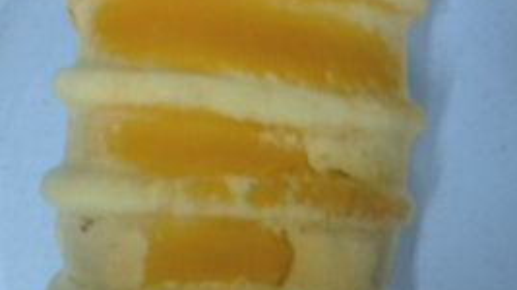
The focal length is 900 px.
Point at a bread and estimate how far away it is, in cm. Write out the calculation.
Position in the image: (227, 192)
Opposite edges: (58, 230), (393, 236)
Size in pixels = √((393 - 58)² + (236 - 230)²) = 335 px
Real size ≈ 5.7 cm
Distance = focal length · real size / size in pixels = 900 · 5.7 / 335 = 15.3 cm
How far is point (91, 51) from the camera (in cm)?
15.6
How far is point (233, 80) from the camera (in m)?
0.144
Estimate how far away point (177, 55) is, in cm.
14.7
